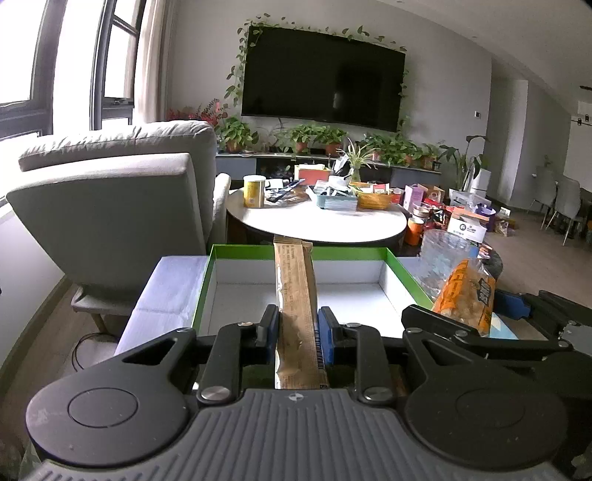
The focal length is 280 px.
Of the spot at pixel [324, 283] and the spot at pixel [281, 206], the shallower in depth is the spot at pixel [324, 283].
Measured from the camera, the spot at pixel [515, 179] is 3203 millimetres away.
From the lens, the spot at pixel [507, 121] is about 2985 millimetres away.
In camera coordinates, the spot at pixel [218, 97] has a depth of 2256 millimetres.
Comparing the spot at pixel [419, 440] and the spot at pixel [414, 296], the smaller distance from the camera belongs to the spot at pixel [419, 440].
